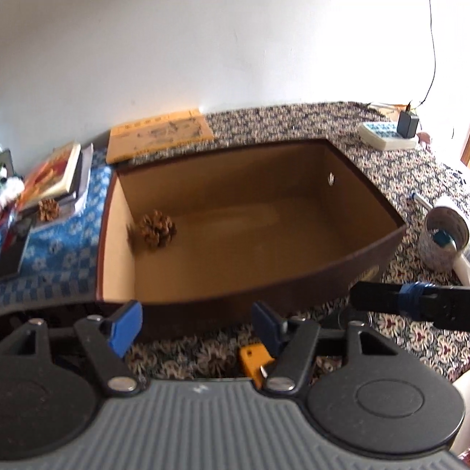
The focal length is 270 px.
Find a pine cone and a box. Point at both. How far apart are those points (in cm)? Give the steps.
Pine cone: pixel (157, 227), depth ≈ 36.6 cm
Box: pixel (283, 224), depth ≈ 39.5 cm
Offset across the image ≈ 18.5 cm
Depth offset = 39.5 - 36.6 = 2.9 cm
Total distance = sqrt(offset across the image^2 + depth offset^2) = sqrt(18.5^2 + 2.9^2) = 18.7 cm
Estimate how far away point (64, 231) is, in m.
0.47
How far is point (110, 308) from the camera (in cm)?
22.0
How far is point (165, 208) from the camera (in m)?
0.41
